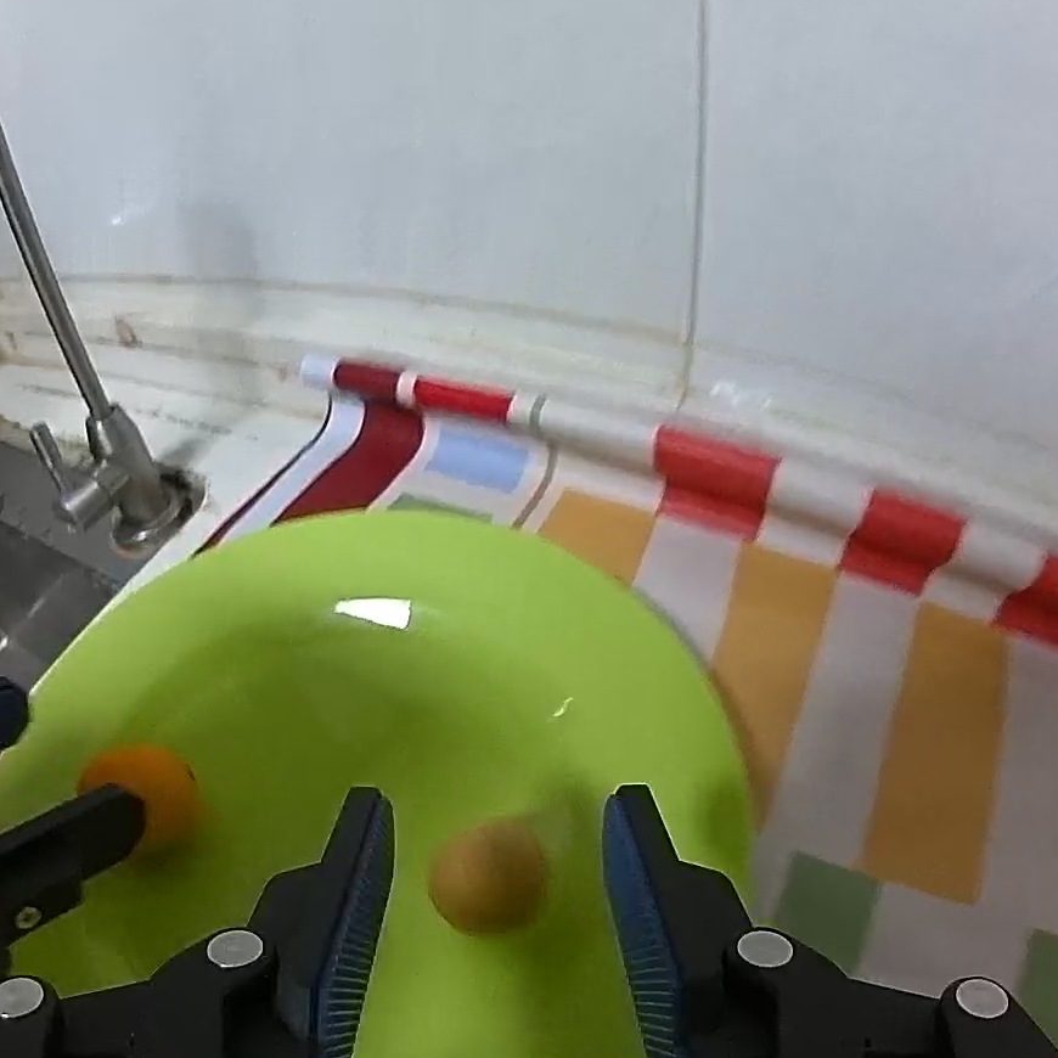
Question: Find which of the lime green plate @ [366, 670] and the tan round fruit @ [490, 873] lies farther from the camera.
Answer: lime green plate

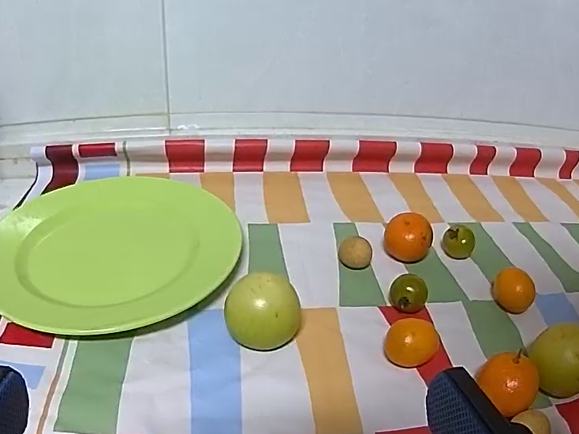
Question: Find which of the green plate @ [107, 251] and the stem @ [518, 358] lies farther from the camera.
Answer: green plate

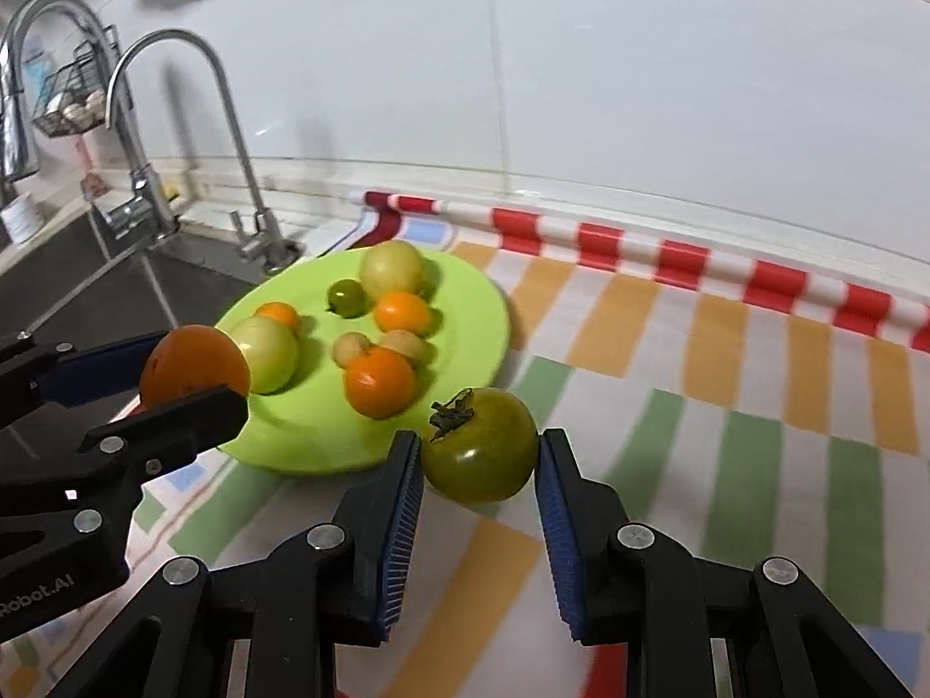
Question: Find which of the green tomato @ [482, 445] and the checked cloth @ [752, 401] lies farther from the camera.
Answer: checked cloth

